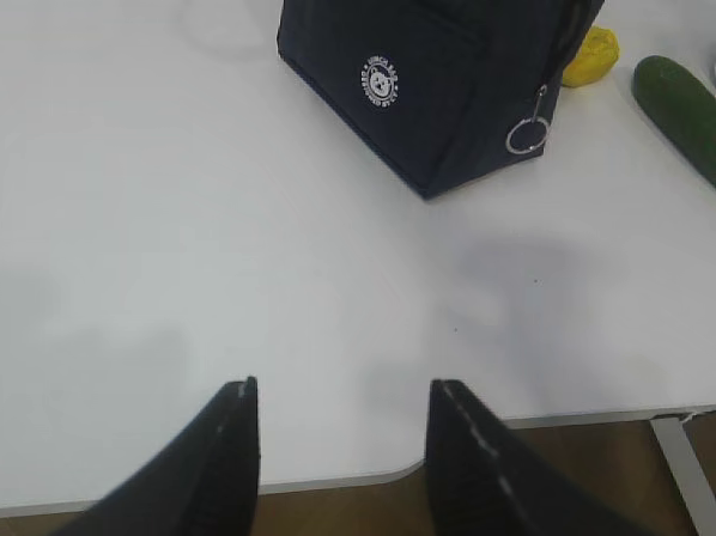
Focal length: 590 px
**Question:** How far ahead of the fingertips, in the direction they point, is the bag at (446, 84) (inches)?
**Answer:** 10.7 inches forward.

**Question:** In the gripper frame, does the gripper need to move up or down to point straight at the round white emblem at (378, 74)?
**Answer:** Move up.

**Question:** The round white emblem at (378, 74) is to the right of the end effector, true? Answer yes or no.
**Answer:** yes

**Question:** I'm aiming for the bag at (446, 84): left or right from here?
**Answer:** It's right for the bag at (446, 84).

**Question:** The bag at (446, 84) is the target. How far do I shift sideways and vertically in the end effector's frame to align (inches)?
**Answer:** Move 2.5 inches right and 1.9 inches up.

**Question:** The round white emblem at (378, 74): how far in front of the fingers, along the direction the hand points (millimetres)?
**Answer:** 312 millimetres ahead.

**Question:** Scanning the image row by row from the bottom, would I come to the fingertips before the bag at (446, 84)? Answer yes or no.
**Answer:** Yes.

